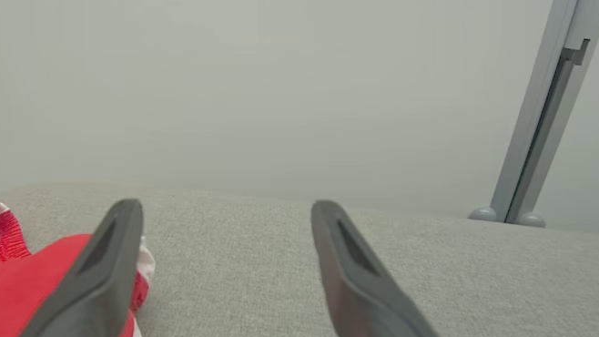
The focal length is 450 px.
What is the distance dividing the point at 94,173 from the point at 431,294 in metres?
0.656

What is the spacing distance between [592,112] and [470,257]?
0.433m

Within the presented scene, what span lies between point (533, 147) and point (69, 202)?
25.61 inches

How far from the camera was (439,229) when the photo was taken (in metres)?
0.417

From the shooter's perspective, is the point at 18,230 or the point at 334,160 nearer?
the point at 18,230

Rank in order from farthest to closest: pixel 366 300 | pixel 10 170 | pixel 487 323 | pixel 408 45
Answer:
pixel 10 170, pixel 408 45, pixel 487 323, pixel 366 300

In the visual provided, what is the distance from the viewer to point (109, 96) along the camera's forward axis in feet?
2.331

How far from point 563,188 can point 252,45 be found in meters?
0.518

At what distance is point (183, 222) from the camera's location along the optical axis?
1.253 ft

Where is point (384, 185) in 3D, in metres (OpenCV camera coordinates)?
(0.135, 0.027, 0.738)

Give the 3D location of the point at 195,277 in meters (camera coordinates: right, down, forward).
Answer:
(-0.073, 0.077, 0.306)

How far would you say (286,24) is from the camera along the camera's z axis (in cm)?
64.8

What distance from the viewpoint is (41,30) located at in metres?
0.674

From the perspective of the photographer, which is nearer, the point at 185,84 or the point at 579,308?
the point at 579,308

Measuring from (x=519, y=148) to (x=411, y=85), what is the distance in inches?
7.46

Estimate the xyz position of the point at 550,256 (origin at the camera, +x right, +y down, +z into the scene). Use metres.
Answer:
(0.204, 0.072, 0.387)

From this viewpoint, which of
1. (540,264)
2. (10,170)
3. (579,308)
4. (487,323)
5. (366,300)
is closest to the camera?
(366,300)

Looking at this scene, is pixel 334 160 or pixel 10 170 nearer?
pixel 334 160

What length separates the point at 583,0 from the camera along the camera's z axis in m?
0.620

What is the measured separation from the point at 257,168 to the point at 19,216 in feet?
1.354

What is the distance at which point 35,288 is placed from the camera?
19.3 centimetres

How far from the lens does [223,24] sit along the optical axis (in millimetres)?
654

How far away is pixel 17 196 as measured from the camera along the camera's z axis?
42.8cm
